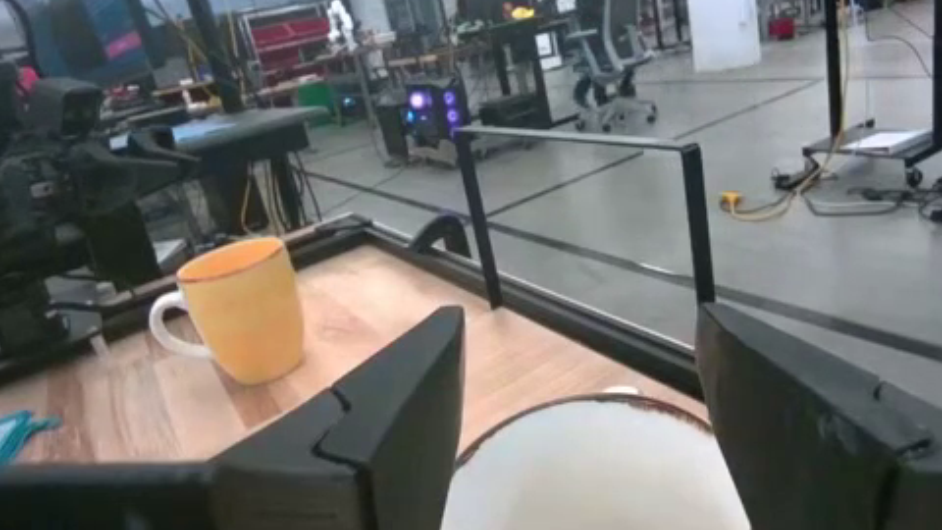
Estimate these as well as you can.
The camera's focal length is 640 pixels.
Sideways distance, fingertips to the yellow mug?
left 22.8 cm

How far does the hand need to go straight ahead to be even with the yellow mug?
33.8 cm

